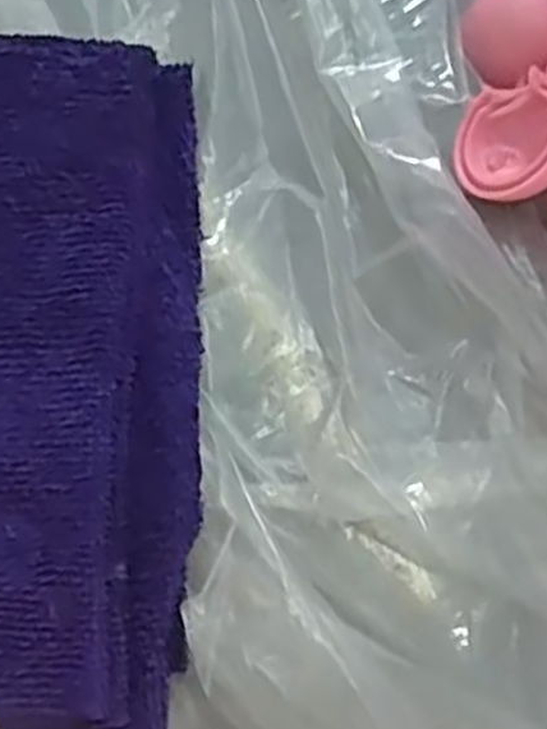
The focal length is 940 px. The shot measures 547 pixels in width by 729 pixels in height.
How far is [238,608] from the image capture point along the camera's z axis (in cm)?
19.1

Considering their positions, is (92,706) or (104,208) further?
(104,208)

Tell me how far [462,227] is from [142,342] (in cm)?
7.1

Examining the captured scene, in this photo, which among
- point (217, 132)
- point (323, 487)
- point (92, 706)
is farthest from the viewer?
point (217, 132)

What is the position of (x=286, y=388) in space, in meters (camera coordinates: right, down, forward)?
(0.003, 0.006, 0.210)

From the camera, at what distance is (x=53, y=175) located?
204 millimetres

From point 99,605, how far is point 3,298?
6.8 centimetres

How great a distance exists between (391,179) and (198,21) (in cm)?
6.9

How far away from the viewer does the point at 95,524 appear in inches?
7.28

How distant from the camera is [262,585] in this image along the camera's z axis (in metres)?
0.191

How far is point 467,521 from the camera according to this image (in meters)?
0.199

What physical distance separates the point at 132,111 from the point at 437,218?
0.234ft

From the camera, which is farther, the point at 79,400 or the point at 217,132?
the point at 217,132

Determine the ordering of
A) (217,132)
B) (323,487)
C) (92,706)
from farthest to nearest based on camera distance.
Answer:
(217,132)
(323,487)
(92,706)

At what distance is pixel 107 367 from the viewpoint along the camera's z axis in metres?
0.191

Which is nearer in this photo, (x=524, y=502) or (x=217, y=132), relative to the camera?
(x=524, y=502)

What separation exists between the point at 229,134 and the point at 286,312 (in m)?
0.046

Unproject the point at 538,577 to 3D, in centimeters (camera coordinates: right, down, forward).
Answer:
(5.5, 4.5, 19.6)

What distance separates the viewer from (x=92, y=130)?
0.206m

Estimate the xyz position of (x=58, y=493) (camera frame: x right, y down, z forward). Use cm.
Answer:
(-4.3, 2.6, 18.7)

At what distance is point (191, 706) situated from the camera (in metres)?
0.191

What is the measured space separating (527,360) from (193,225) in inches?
3.09

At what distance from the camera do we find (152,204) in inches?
8.20
